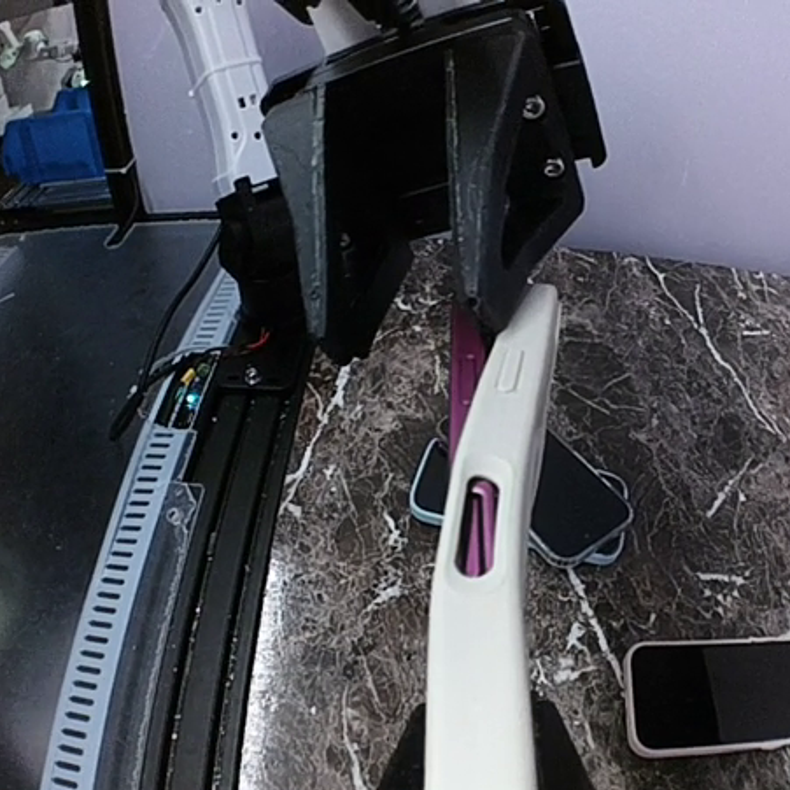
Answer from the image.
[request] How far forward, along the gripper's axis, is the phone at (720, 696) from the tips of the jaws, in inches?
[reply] 6 inches
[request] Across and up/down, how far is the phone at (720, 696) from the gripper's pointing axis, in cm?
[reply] right by 15 centimeters, then down by 21 centimeters
